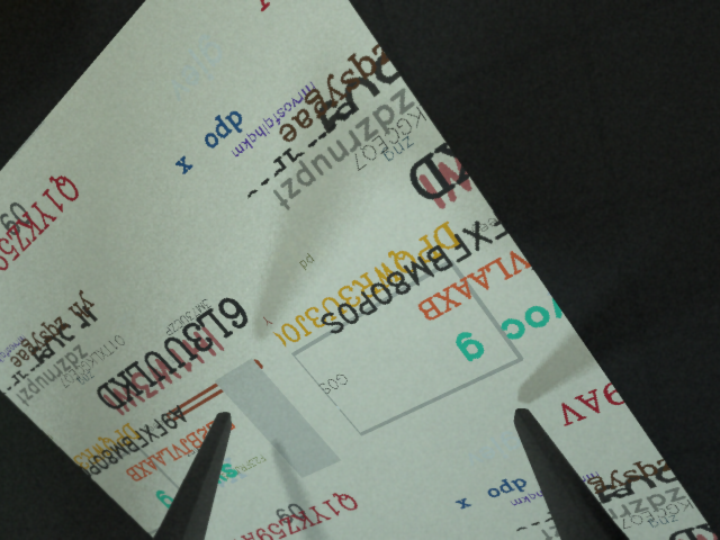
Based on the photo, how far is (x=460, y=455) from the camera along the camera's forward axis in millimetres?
179

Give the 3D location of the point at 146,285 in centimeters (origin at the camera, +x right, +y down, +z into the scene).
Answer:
(-7.5, 0.5, 17.5)

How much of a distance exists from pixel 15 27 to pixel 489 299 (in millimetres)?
163

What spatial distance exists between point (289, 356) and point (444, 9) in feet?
0.383

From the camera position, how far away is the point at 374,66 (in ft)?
0.434

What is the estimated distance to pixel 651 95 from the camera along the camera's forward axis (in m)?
0.124

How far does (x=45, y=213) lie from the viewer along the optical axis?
170mm

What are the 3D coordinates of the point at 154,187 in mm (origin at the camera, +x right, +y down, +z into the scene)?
(-66, -26, 159)

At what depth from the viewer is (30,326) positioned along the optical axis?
193 mm

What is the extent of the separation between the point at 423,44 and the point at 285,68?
0.124 feet

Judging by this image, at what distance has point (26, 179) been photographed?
0.166m

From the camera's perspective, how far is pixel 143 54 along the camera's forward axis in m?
0.142

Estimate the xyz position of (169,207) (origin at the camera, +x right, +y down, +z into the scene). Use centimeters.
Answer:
(-6.2, -2.0, 16.1)

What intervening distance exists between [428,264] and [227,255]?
6.5 cm

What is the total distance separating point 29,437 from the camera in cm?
22.1

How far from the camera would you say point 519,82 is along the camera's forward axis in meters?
0.128

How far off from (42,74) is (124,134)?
0.099 feet
